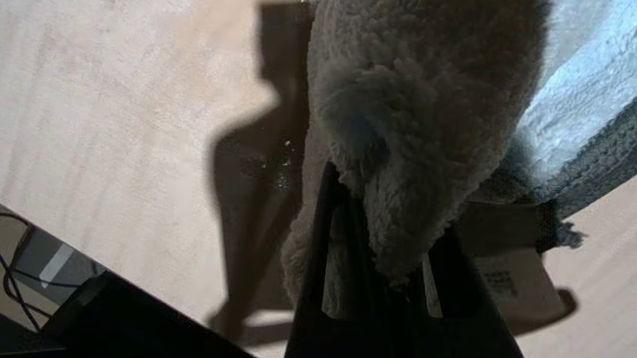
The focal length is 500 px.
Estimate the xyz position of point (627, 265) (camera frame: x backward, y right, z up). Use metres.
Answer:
(-0.180, 0.117, -0.033)

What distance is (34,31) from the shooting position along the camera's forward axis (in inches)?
7.13

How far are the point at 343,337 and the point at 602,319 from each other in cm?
15.5

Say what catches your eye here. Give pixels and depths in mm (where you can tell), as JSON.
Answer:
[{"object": "cloth", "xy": [431, 77]}, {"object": "tabletop", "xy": [40, 63], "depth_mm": 184}]

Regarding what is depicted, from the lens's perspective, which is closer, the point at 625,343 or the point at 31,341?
the point at 625,343

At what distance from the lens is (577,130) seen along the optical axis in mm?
145

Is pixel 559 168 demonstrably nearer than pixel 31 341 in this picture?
Yes

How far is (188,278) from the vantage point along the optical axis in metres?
0.204

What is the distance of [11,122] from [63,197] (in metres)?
0.034

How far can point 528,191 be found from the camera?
15.6cm

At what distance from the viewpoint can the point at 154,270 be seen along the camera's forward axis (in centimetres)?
20.5

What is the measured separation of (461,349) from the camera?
2.97 inches

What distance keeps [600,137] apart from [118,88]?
16.3cm

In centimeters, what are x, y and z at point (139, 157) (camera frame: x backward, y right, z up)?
(-19.1, -6.8, 0.8)

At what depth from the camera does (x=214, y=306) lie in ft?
0.677

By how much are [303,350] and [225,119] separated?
0.393ft

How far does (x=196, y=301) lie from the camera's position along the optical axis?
207mm

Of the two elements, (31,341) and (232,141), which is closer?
(232,141)
